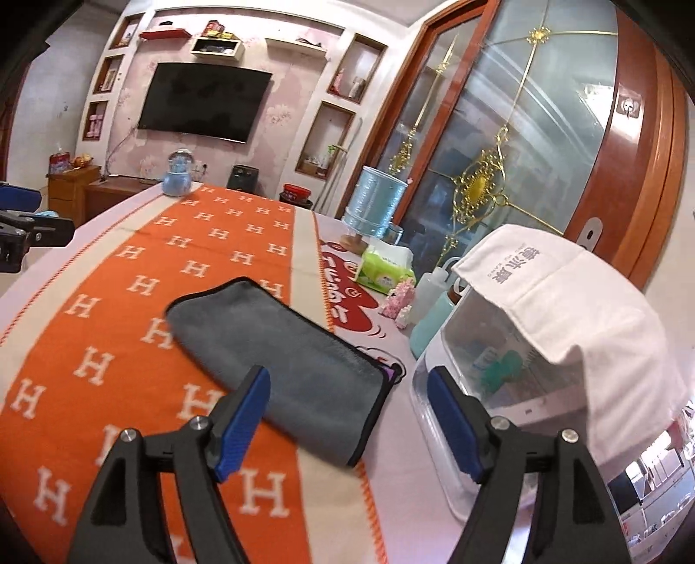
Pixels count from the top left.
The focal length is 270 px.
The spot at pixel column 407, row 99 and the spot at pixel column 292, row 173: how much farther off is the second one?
about 71 cm
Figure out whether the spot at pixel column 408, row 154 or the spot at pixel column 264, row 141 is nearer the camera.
the spot at pixel column 408, row 154
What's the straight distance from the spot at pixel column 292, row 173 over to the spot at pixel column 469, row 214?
about 172 cm
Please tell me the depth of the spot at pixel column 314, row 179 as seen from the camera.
about 198 cm
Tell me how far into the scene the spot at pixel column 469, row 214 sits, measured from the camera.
about 61 cm
